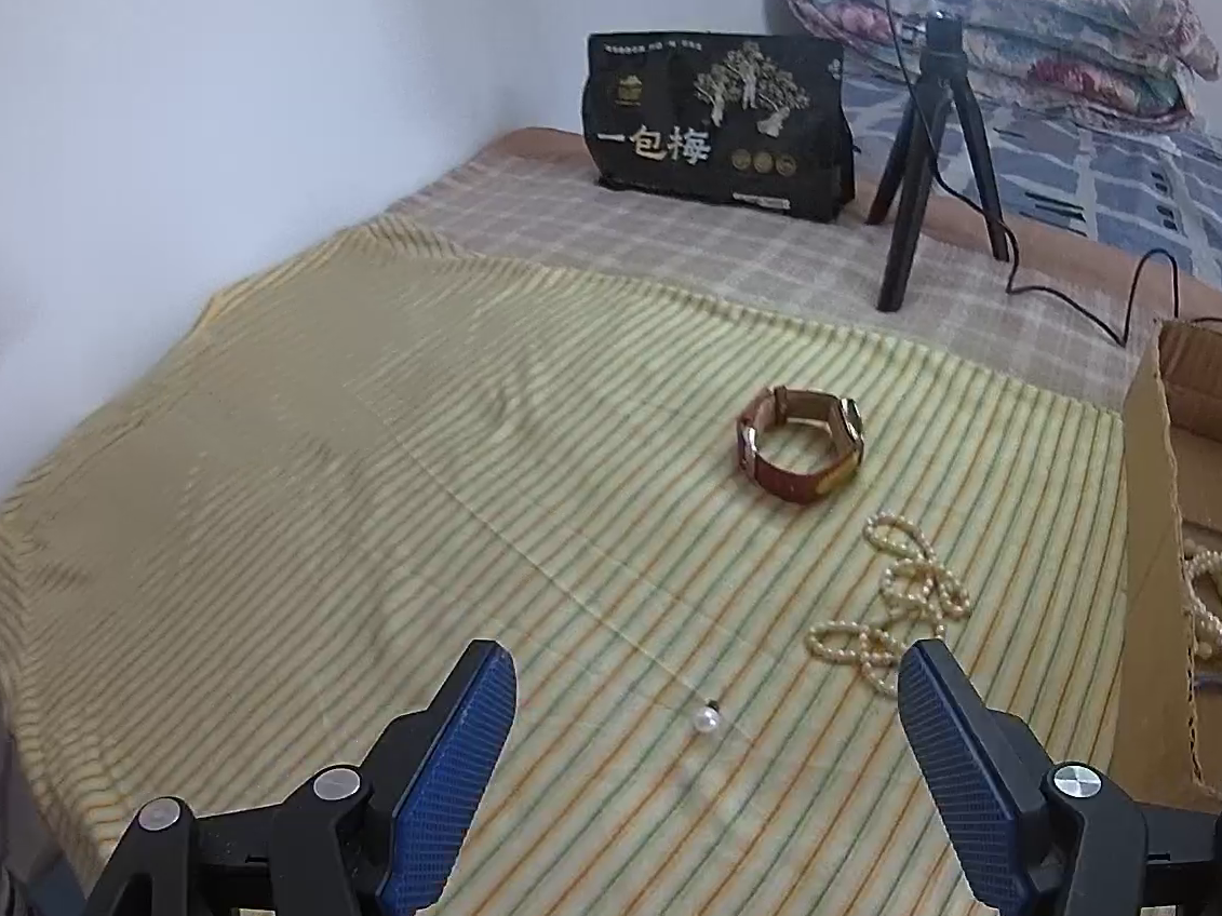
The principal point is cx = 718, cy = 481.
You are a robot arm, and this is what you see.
Camera-frame coordinates of the brown watch (x right, y down, z forward), in millimetres?
Answer: (33, -34, 311)
